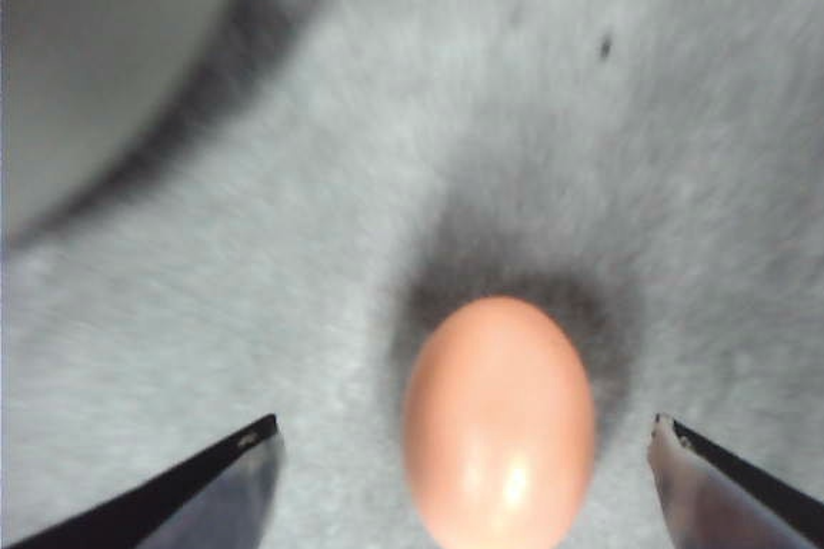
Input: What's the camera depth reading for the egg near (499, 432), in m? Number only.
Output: 0.130
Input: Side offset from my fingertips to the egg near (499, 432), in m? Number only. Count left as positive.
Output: -0.006
